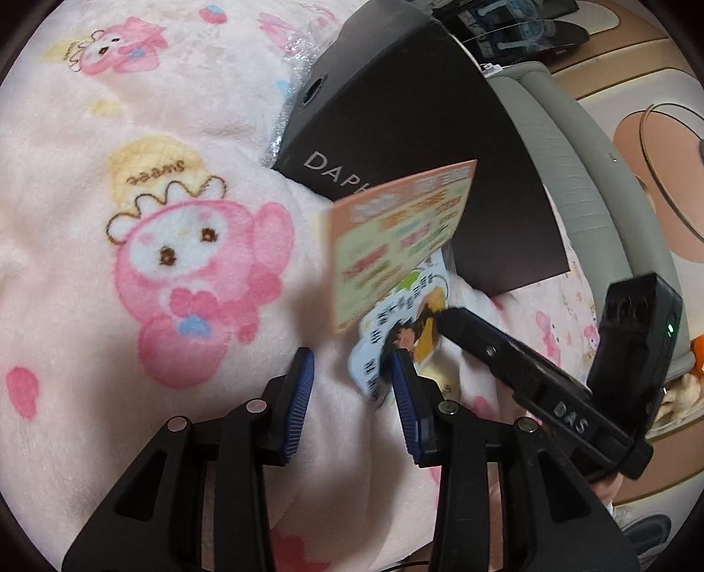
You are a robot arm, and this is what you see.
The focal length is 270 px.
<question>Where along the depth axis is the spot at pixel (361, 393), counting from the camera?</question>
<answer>I'd estimate 11.6 cm.</answer>
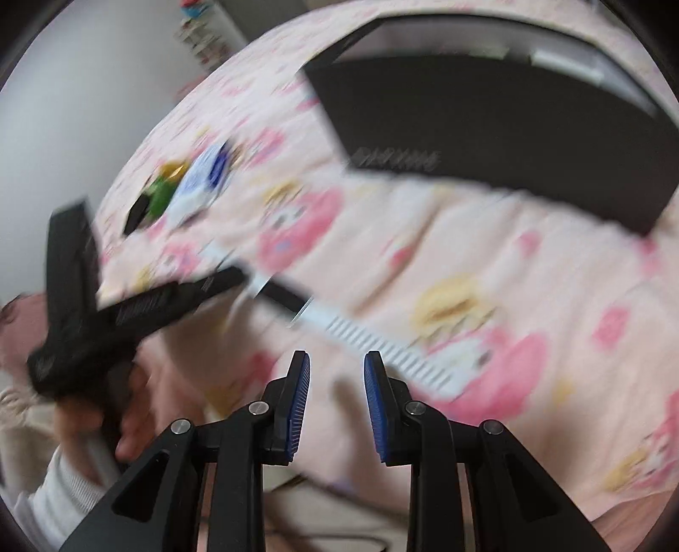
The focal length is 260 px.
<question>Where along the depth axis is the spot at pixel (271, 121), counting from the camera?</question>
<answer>I'd estimate 31.3 cm.</answer>
